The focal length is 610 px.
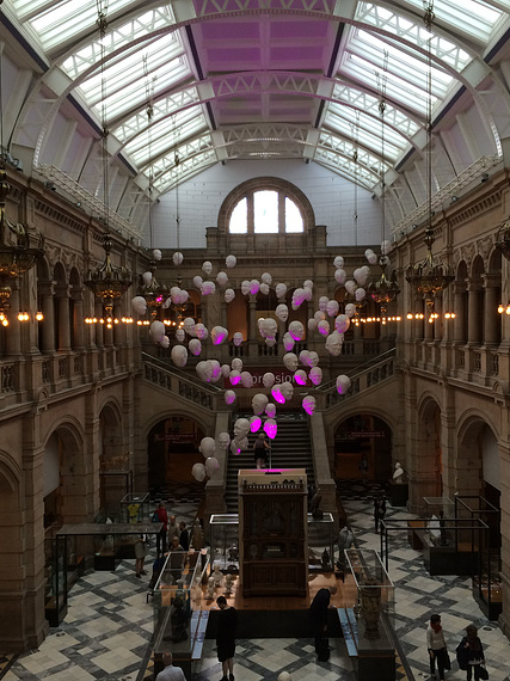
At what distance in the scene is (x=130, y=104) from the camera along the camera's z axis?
778 inches

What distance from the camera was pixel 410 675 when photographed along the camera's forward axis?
1179 centimetres

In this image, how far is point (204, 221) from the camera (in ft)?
94.7

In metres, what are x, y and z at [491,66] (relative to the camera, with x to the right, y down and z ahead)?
(5.44, -6.31, 13.93)

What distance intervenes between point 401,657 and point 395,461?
12307mm

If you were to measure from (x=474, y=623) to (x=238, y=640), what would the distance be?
17.8 ft

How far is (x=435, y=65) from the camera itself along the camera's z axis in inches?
615

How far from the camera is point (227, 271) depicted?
28576mm

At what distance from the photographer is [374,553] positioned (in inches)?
502

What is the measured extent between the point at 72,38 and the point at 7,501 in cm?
1070

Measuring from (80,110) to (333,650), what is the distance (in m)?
15.3

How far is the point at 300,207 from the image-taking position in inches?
1137

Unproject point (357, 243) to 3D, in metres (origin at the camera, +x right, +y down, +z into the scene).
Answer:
(4.87, -4.62, 28.84)

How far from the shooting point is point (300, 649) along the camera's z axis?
42.5ft

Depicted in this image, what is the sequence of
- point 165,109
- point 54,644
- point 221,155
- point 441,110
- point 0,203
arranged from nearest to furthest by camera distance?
point 0,203 < point 54,644 < point 441,110 < point 165,109 < point 221,155

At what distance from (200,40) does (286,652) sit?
16.1 meters

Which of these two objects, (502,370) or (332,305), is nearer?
(502,370)

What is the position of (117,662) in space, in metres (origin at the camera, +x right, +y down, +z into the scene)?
(-2.83, 6.63, 12.61)

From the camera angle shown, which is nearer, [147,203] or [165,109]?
[165,109]

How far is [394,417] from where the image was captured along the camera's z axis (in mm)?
24353

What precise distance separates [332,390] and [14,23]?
55.6ft

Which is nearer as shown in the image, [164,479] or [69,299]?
[69,299]

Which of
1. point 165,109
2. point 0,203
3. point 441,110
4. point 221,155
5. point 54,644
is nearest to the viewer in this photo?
point 0,203
